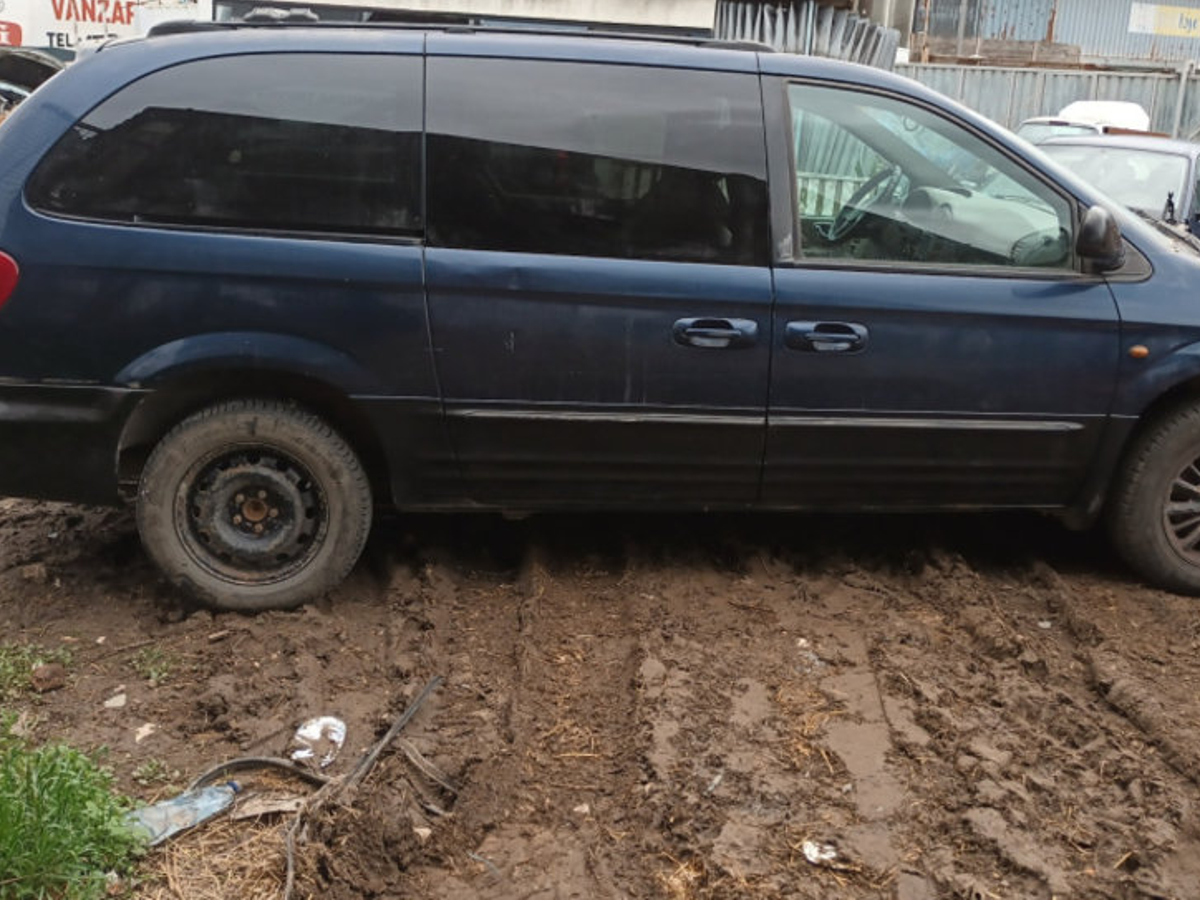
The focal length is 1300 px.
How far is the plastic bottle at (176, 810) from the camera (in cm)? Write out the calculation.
Edge pixels: (136, 833), (238, 784)
Real size ≈ 27.1 cm
Size in the image = sqrt((238 - 136)^2 + (833 - 784)^2) = 113 px
Distance from the camera = focal length * real size / size in the image = 1300 * 27.1 / 113 = 311.8 cm
